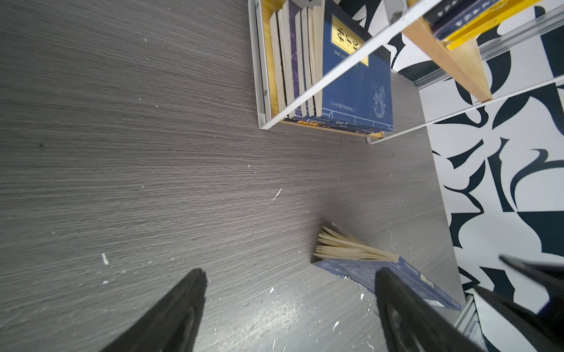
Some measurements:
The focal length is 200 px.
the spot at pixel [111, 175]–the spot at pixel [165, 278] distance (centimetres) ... 11
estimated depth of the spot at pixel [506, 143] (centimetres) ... 61
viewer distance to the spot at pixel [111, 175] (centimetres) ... 18
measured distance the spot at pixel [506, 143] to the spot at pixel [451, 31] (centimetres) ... 72
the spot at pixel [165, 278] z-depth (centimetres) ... 19
